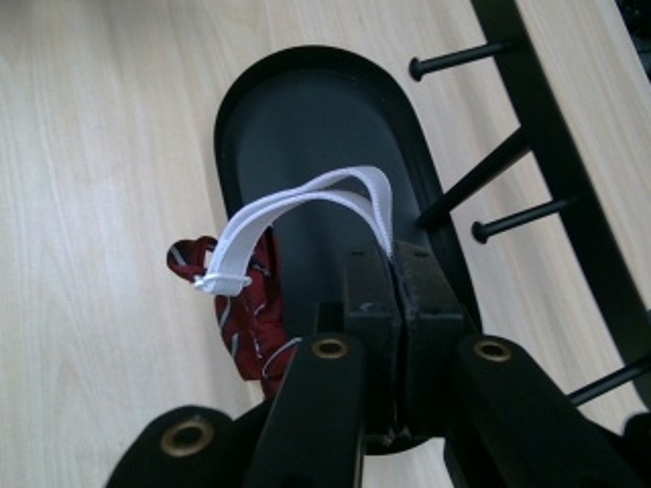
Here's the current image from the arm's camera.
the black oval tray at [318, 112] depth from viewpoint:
35.8cm
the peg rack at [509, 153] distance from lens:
20.1cm
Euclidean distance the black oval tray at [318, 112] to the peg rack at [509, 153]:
19.2cm
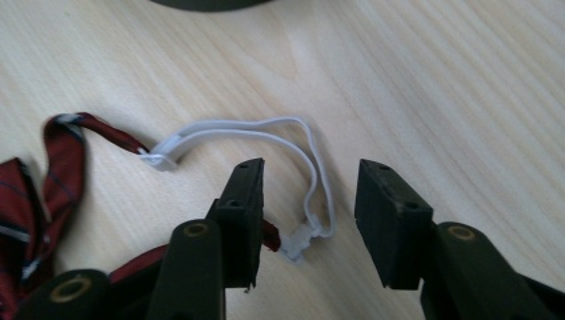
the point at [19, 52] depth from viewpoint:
13.5cm
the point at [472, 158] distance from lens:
12.6cm
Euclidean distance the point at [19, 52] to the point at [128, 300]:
14.2cm
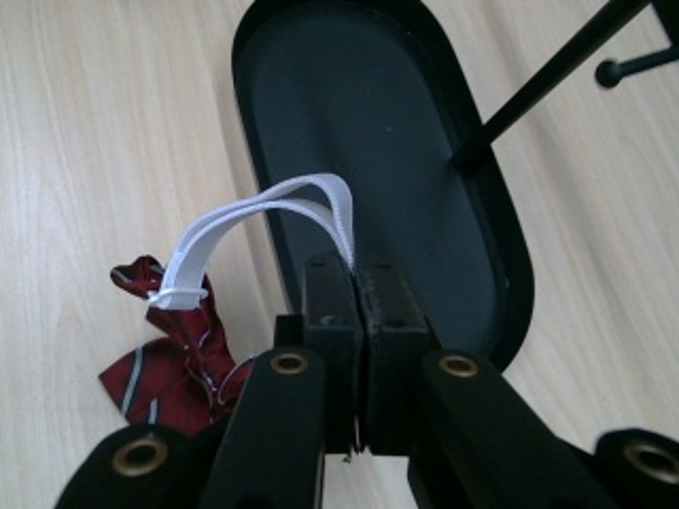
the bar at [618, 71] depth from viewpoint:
14.7cm
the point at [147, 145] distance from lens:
29.8cm
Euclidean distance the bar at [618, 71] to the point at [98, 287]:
27.4cm
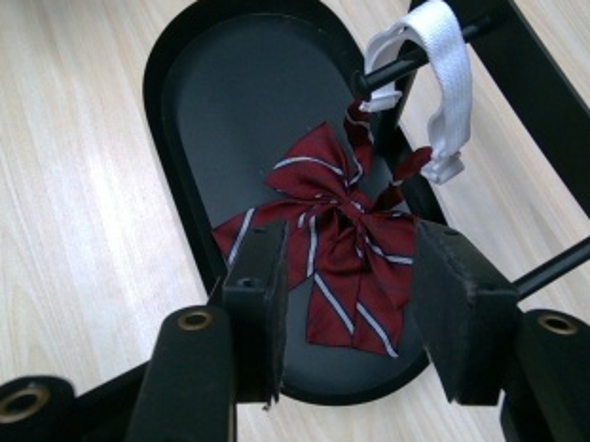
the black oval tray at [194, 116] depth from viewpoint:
31.3cm
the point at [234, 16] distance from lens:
32.5cm
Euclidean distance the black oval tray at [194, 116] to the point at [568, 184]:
26.0cm
